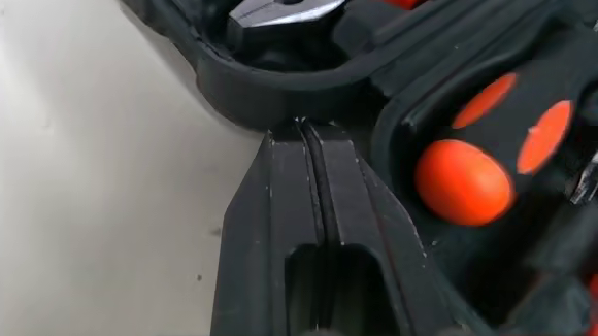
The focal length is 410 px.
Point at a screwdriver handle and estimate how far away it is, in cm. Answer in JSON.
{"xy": [485, 156], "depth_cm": 9.1}
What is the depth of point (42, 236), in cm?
8.9
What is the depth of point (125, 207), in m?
0.096
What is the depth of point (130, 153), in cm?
10.4
